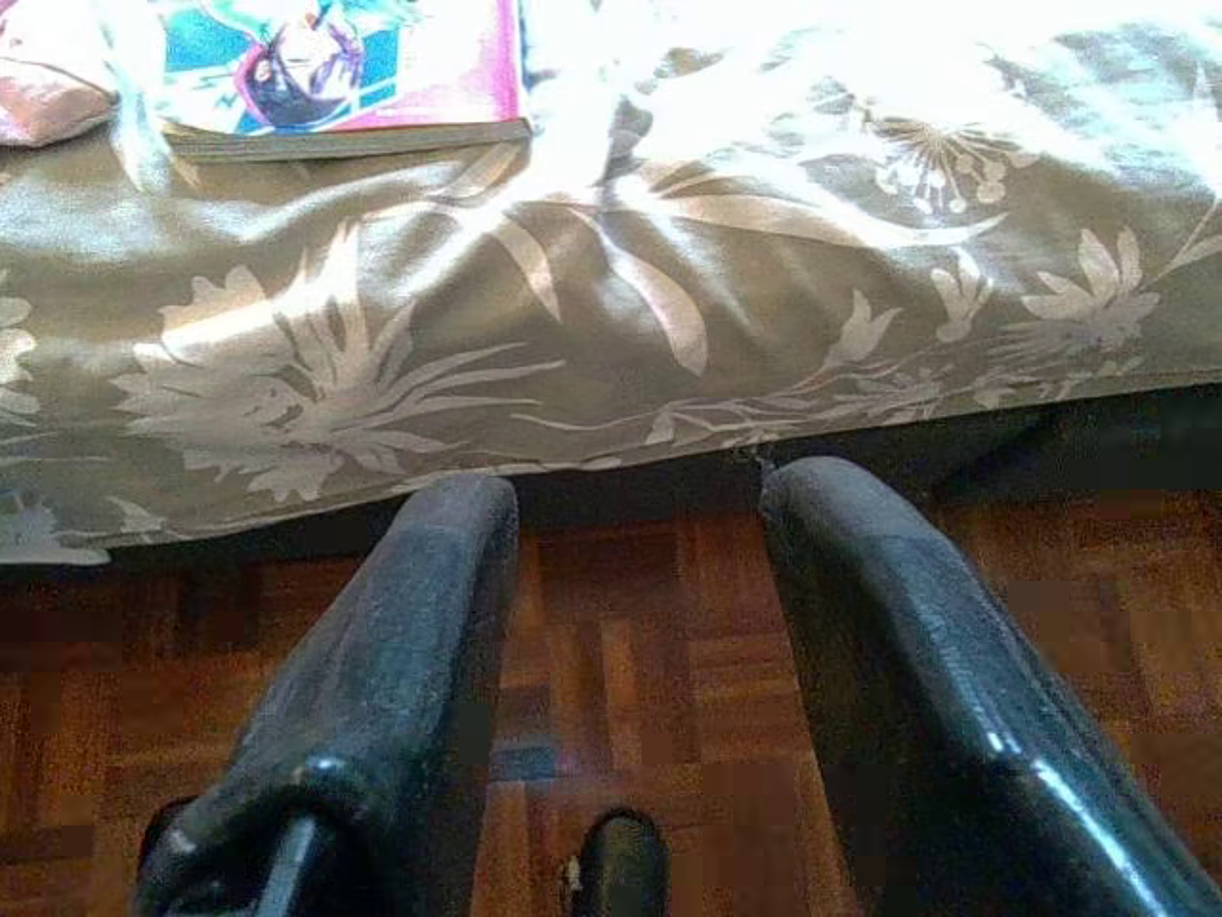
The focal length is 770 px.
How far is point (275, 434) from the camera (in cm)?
39.9
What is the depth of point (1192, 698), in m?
0.77
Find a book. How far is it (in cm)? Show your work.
Pixel: (270, 77)
Edges: (163, 81), (522, 81)
Span in the image = 522 - 163 = 359 px
True span ≈ 15.0 cm
Distance = focal length × true span / span in the image = 770 × 15.0 / 359 = 32.2 cm
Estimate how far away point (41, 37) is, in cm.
30.6
